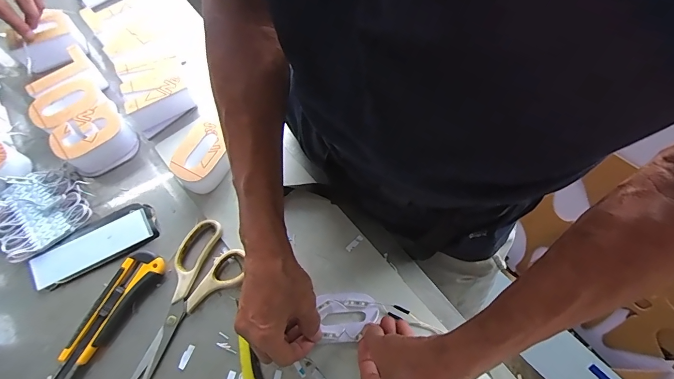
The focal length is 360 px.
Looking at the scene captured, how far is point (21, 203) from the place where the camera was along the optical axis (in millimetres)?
443

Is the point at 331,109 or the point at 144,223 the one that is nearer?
the point at 331,109

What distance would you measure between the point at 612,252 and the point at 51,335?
56.0 cm

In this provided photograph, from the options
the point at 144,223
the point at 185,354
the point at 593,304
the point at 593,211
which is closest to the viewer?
the point at 593,304

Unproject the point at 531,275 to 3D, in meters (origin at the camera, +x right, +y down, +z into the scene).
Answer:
(0.162, 0.072, 0.299)

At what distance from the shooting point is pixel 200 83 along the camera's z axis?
49.9 cm

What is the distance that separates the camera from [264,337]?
1.082 ft

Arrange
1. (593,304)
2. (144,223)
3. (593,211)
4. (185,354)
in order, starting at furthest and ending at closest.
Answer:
(144,223), (185,354), (593,211), (593,304)

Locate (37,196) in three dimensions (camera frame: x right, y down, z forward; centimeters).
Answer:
(-37.3, 0.8, 44.7)

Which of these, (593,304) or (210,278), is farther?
(210,278)

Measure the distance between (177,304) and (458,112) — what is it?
0.364 metres

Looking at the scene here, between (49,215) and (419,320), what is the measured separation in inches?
18.20

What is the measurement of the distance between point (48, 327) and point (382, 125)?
0.441 m

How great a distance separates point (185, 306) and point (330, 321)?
16.8cm

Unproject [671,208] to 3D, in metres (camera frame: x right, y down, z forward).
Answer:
(0.235, 0.013, 0.253)

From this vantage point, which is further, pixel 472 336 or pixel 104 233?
pixel 104 233

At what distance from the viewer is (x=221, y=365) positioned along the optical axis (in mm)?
397

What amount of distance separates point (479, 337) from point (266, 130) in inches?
10.05

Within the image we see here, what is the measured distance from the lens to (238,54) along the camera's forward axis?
31.7 cm

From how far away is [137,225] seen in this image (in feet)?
1.453

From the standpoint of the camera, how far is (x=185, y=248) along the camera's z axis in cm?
43.6

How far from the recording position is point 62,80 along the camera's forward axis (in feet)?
1.554

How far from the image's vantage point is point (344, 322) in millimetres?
411
